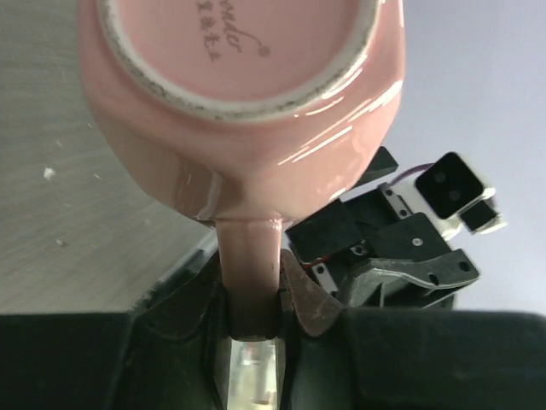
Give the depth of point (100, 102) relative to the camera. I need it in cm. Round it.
7
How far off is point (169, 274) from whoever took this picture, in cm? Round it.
56
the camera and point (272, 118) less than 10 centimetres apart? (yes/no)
yes
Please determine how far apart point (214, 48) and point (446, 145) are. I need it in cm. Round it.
78
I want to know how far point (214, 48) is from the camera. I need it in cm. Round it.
6
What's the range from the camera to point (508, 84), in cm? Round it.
70
